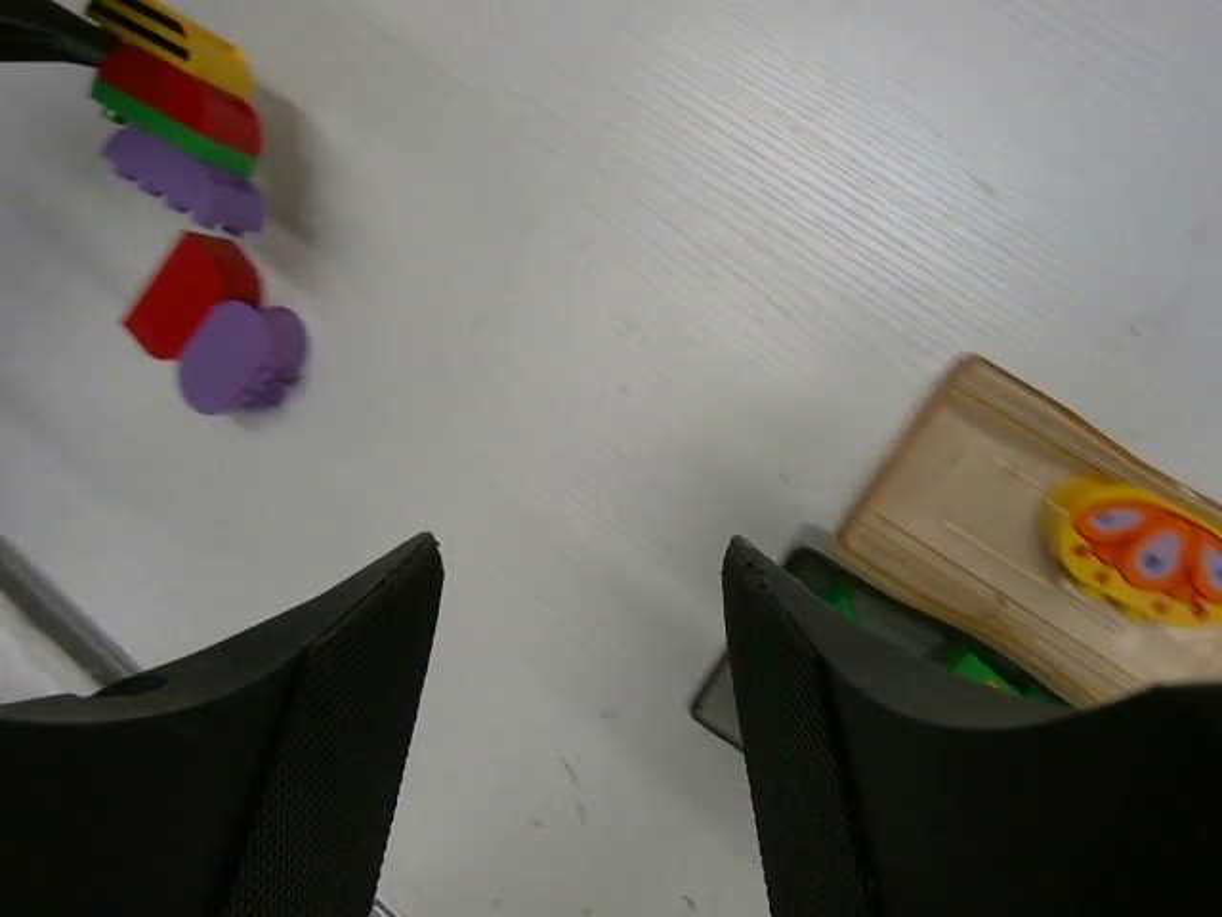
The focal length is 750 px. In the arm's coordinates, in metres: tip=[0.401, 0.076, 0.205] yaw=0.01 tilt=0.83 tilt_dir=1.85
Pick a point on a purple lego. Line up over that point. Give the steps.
Purple lego: pixel (222, 199)
Where the gripper would land: (721, 469)
Gap right in the picture ≈ -0.198 m
Gap up in the picture ≈ 0.113 m
Picture right, in the arm's axes = (cos(yaw), sin(yaw)) = (cos(0.01), sin(0.01)) = (1.000, 0.010)
Picture up, in the arm's axes = (-sin(yaw), cos(yaw)) = (-0.010, 1.000)
Move = gap right × picture right + gap up × picture up = -0.198 × (1.000, 0.010) + 0.113 × (-0.010, 1.000) = (-0.199, 0.111) m
Target = tip + move = (0.401, 0.076) + (-0.199, 0.111) = (0.202, 0.187) m
Length of the move = √((-0.199)² + 0.111²) = 0.228 m
Lined up before the move (within 0.02 m)? 0.228 ≥ 0.02, so no
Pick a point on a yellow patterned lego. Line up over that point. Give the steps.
Yellow patterned lego: pixel (167, 33)
Where the gripper would land: (721, 469)
Gap right in the picture ≈ -0.214 m
Gap up in the picture ≈ 0.177 m
Picture right, in the arm's axes = (cos(yaw), sin(yaw)) = (cos(0.01), sin(0.01)) = (1.000, 0.010)
Picture up, in the arm's axes = (-sin(yaw), cos(yaw)) = (-0.010, 1.000)
Move = gap right × picture right + gap up × picture up = -0.214 × (1.000, 0.010) + 0.177 × (-0.010, 1.000) = (-0.216, 0.175) m
Target = tip + move = (0.401, 0.076) + (-0.216, 0.175) = (0.185, 0.251) m
Length of the move = √((-0.216)² + 0.175²) = 0.278 m
Lined up before the move (within 0.02 m)? 0.278 ≥ 0.02, so no
